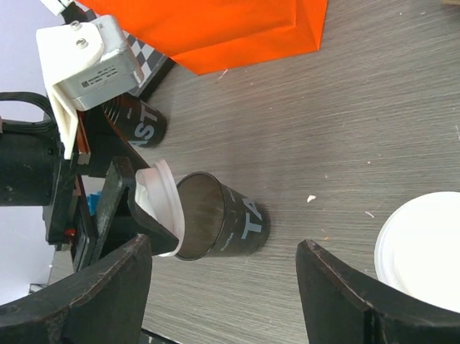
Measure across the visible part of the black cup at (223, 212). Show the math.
Actual size ≈ 7.0 cm
Edges: (223, 256), (224, 185)
Size in pixels = √((224 − 223)² + (256 − 185)²) = 71 px
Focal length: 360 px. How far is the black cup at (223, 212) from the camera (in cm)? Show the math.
Depth = focal length × actual size / size in pixels = 360 × 7.0 / 71 = 35.5 cm
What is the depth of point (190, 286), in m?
0.468
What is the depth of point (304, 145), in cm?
39.6
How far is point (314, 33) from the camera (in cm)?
39.7
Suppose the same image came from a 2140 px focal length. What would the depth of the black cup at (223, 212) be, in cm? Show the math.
Depth = focal length × actual size / size in pixels = 2140 × 7.0 / 71 = 211.0 cm
